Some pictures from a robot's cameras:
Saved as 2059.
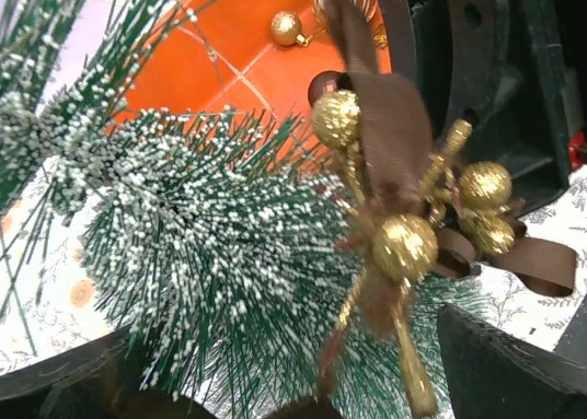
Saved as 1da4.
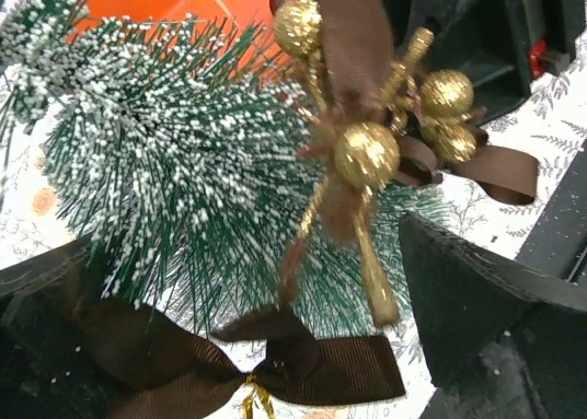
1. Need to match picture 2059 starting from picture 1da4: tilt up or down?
up
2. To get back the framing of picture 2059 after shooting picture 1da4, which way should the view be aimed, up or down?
up
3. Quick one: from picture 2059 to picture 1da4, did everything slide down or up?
up
